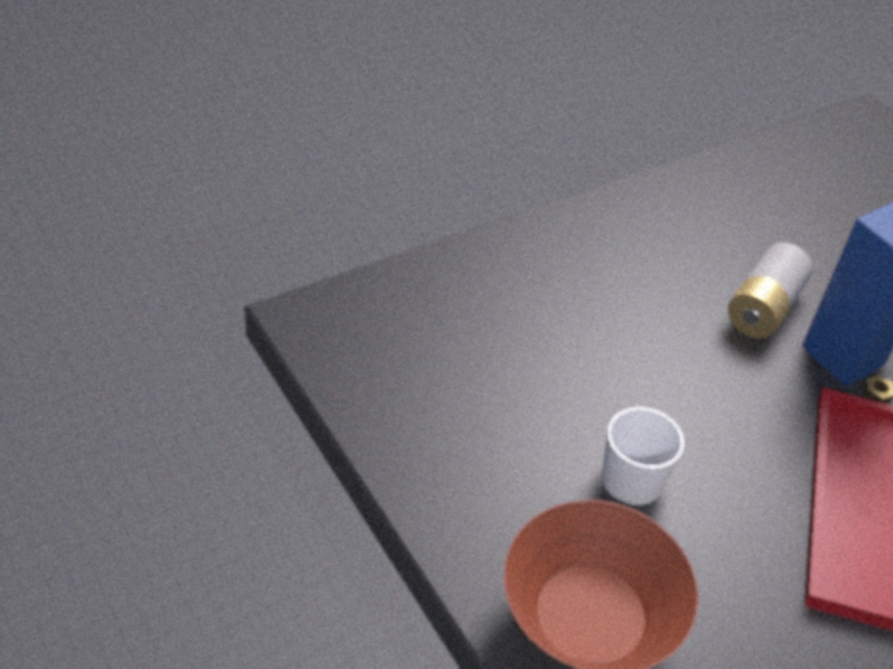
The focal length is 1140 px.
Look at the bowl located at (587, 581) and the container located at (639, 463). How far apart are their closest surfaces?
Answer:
Roughly 2.7 cm.
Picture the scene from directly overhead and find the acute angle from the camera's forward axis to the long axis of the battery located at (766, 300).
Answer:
Roughly 30°.
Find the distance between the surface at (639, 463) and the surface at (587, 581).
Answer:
Roughly 8.4 cm.
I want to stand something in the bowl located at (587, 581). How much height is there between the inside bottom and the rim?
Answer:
Roughly 2.9 cm.
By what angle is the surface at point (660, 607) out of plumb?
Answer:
Roughly 34°.
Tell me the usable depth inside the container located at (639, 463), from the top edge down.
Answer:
Roughly 3.1 cm.
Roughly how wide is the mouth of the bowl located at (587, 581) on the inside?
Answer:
Roughly 9.1 cm.
